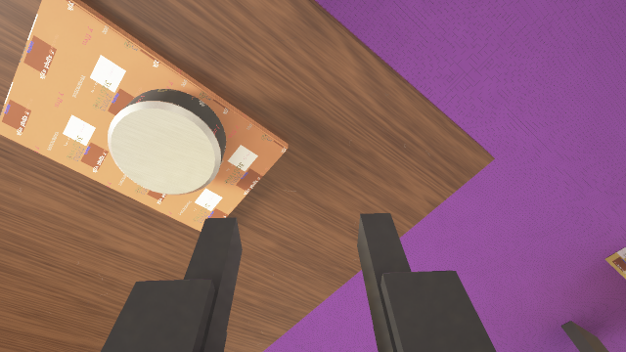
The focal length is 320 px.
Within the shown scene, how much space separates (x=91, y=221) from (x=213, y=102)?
0.657 feet

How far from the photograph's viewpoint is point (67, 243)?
13.96 inches

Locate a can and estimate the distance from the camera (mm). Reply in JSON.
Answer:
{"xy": [167, 142], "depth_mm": 246}

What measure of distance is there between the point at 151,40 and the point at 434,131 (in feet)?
0.834

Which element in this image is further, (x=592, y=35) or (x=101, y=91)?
(x=592, y=35)

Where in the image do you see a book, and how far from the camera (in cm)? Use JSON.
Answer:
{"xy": [99, 80], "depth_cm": 25.1}

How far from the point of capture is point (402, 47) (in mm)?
915

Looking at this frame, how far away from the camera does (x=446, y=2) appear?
0.858 m

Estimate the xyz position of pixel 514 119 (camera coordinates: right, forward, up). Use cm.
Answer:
(67.1, 107.0, 18.7)

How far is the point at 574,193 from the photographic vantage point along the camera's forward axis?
1271mm

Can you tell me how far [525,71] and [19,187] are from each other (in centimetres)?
119.3

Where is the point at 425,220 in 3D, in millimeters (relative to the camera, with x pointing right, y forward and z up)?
(457, 1301, -180)

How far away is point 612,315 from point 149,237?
2466 mm

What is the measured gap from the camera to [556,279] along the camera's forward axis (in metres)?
1.580

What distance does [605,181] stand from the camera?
124.7 centimetres

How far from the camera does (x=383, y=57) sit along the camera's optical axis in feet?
3.042

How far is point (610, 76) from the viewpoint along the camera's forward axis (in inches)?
39.64

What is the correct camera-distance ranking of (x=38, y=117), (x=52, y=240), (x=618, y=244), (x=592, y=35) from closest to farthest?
(x=38, y=117) < (x=52, y=240) < (x=592, y=35) < (x=618, y=244)

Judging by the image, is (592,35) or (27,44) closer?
(27,44)
